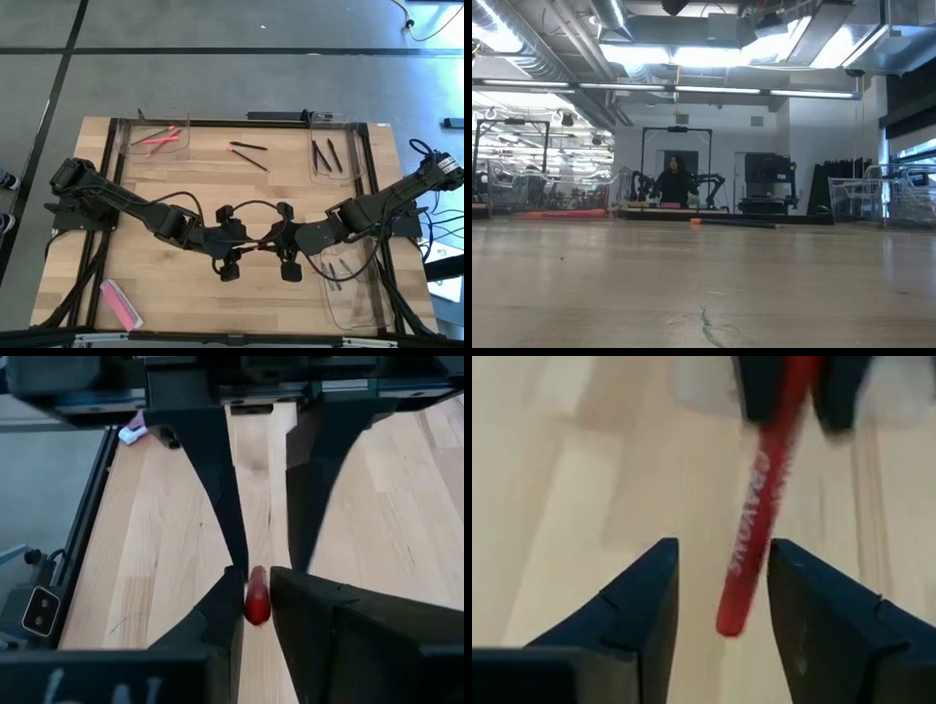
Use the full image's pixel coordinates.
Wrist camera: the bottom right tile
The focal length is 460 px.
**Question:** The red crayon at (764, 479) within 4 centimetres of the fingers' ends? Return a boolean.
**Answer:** true

